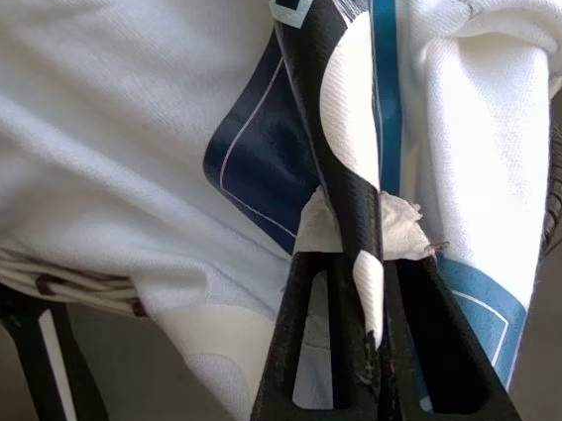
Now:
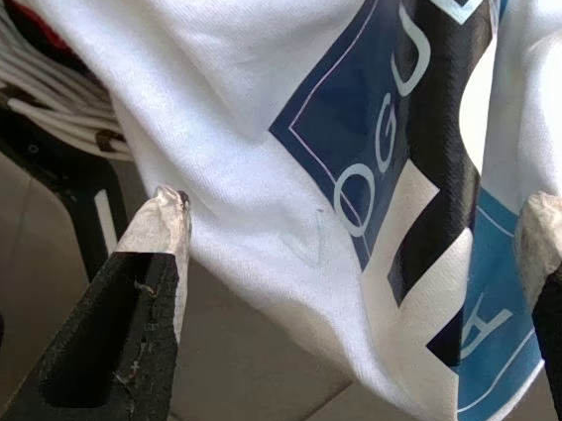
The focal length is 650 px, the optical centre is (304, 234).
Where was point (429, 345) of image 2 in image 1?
moved
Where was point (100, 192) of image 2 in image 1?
[45, 313]
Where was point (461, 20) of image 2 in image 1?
moved
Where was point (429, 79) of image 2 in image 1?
moved
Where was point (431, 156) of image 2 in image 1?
moved
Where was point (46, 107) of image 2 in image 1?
out of view
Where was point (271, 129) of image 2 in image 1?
moved
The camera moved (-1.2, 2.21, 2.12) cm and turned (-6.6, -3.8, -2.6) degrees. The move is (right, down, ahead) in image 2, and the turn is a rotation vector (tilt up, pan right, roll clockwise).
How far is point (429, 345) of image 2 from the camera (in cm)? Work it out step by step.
Same point in image 1: it moved, so can't triangulate
Estimated depth ~ 12.4 cm
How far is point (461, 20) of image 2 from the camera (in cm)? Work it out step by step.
Same point in image 1: it moved, so can't triangulate
Estimated depth ~ 11.3 cm
